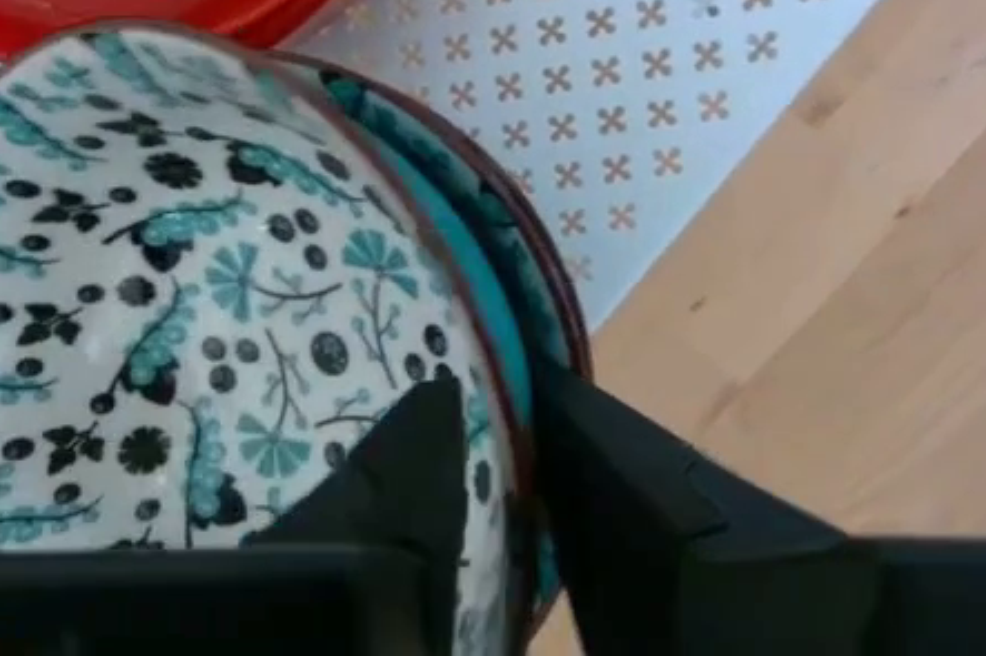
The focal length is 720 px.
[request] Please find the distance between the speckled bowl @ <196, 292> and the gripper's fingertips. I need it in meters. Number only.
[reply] 0.073
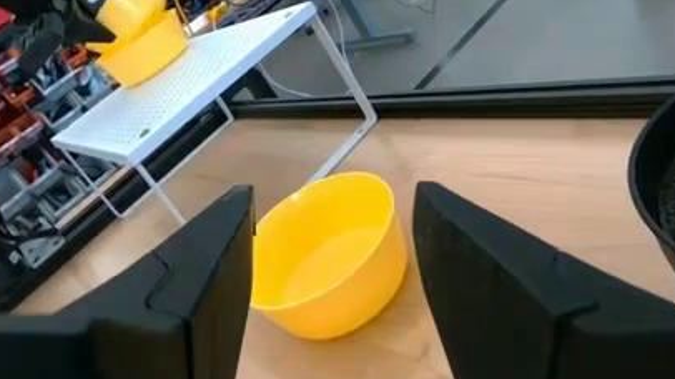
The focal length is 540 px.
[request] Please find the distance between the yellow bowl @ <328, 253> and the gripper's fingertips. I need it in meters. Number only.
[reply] 0.290
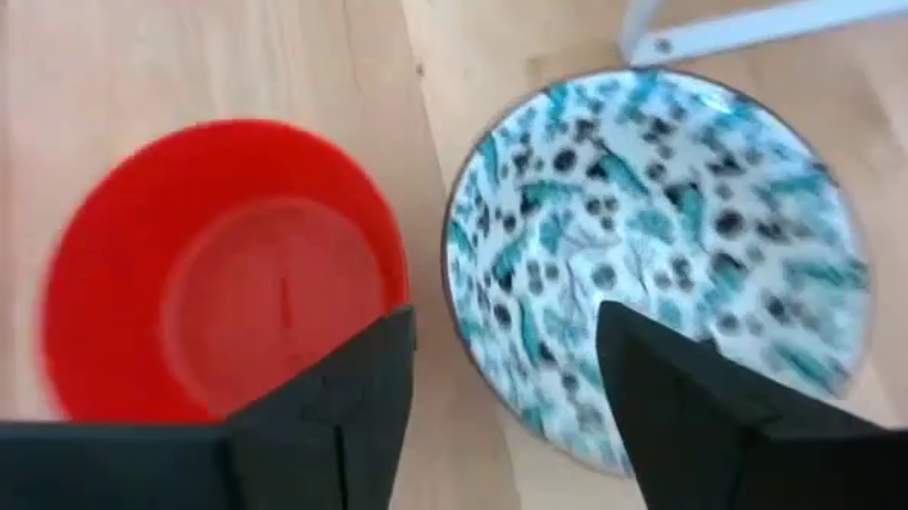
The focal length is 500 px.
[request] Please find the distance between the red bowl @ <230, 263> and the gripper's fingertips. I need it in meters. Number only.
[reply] 0.137
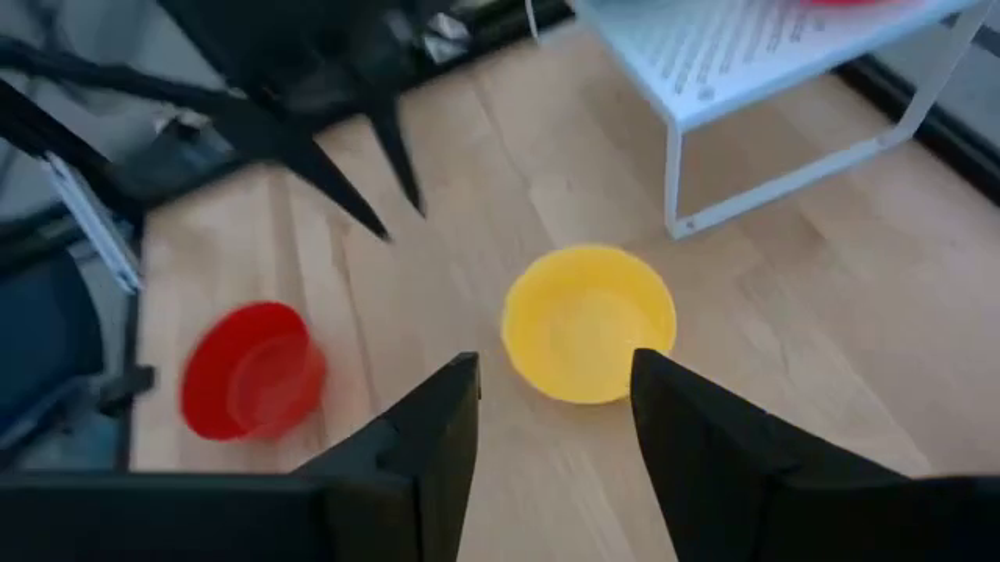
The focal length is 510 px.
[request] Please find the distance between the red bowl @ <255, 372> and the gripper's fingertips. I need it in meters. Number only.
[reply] 0.417
